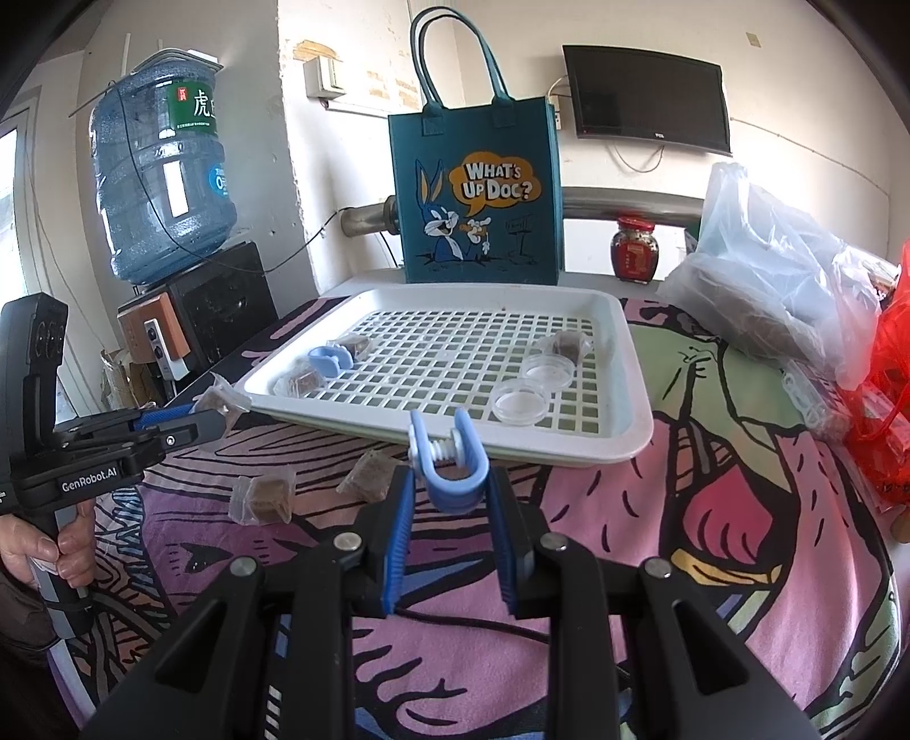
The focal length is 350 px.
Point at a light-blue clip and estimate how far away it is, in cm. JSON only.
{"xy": [453, 497], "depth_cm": 11.0}
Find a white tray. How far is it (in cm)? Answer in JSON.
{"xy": [447, 340], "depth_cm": 34.0}
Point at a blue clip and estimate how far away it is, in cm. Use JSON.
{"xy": [330, 358], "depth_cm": 29.4}
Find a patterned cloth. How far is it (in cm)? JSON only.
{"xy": [731, 492], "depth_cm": 15.6}
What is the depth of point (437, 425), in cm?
18.4
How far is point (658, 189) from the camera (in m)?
1.193
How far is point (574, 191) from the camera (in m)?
0.504
